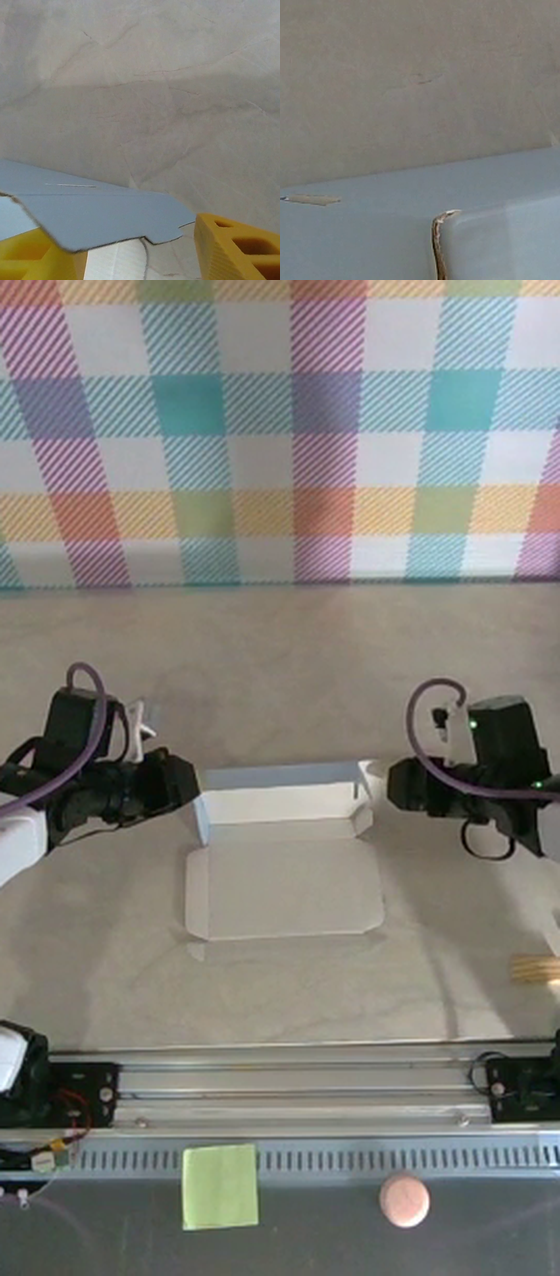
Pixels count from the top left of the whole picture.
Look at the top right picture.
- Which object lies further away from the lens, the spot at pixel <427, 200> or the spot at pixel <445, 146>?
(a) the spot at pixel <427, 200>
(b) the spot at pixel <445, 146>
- b
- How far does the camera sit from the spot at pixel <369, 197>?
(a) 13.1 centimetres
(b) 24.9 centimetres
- a
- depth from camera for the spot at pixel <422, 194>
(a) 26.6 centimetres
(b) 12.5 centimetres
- b
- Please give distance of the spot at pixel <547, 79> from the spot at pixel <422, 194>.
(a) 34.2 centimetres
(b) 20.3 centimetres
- b
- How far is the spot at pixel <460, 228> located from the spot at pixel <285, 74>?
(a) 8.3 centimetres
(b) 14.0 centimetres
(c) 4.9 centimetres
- b
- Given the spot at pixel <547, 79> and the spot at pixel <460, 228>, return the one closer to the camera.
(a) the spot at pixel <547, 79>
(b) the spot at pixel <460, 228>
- b
